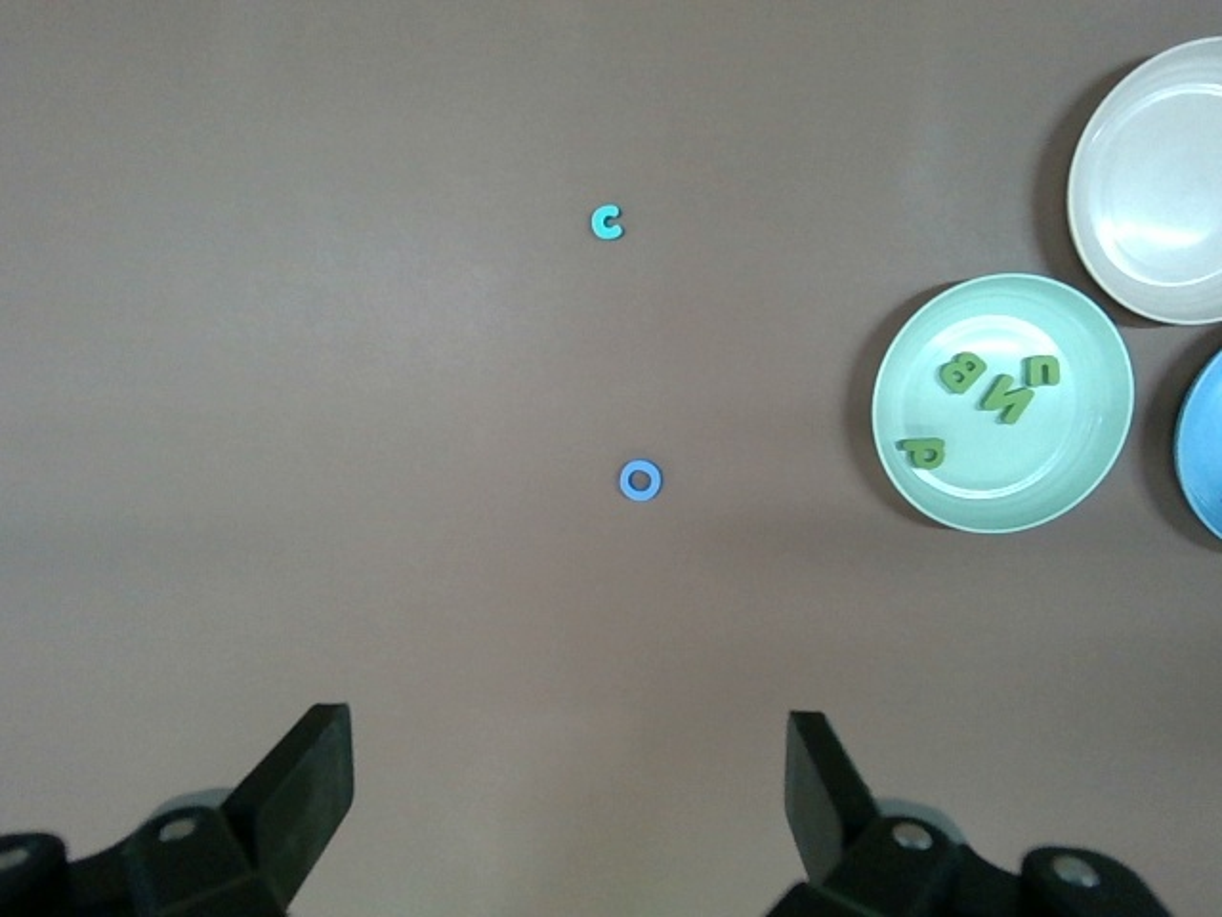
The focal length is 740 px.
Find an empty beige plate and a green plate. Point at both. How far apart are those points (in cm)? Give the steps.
Empty beige plate: pixel (1158, 182), depth ≈ 55.1 cm
Green plate: pixel (1032, 461), depth ≈ 58.6 cm
Gap in the image plane ≈ 22.2 cm
Depth gap = 58.6 − 55.1 = 3.5 cm
Total distance = √(gap in the image plane² + depth gap²) = √(22.2² + 3.5²) = 22.5 cm
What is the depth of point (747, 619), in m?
0.618
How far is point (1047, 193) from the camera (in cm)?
55.8
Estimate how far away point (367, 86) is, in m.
0.554
